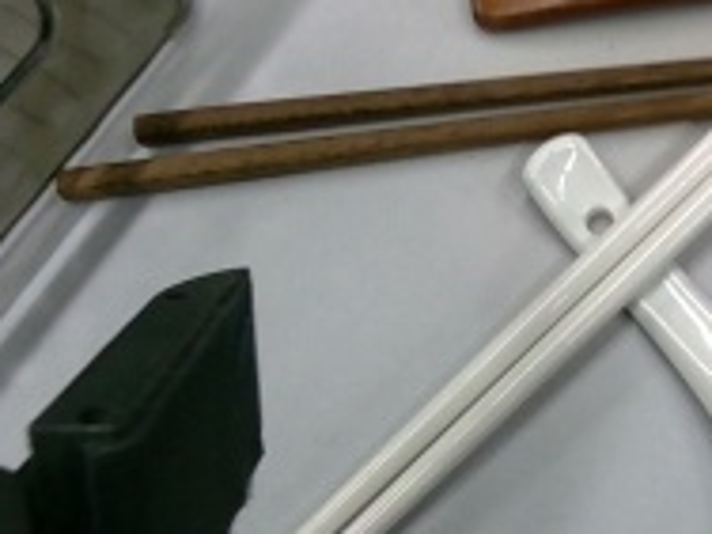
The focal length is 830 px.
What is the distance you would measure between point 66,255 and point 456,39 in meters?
0.106

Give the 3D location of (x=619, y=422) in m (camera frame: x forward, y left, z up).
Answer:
(0.164, -0.054, -0.032)

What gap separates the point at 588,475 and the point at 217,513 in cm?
9.8

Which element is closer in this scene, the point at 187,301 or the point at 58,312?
the point at 187,301

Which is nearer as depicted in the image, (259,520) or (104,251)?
(259,520)

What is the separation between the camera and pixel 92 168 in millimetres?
199

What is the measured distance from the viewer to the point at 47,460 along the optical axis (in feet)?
0.225

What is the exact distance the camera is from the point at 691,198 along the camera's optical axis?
174 mm

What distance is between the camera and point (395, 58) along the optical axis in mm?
202

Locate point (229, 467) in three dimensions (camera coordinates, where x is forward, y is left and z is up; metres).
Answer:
(0.090, 0.013, -0.021)

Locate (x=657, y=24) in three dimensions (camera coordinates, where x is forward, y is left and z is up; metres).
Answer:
(0.192, -0.073, 0.059)

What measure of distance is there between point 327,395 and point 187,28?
0.103 m

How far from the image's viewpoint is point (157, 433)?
0.072 meters

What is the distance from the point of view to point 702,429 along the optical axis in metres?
0.160

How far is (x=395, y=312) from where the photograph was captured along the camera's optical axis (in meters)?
0.181

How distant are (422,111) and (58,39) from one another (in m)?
0.080

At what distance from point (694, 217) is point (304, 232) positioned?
8.8 cm

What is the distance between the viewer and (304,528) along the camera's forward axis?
16.9cm

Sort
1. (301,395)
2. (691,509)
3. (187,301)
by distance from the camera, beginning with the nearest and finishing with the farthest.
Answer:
(187,301), (691,509), (301,395)

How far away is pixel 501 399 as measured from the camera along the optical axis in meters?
0.170

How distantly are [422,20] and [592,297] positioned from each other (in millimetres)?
83

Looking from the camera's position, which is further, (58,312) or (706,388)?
(58,312)

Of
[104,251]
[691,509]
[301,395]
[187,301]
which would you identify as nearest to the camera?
[187,301]
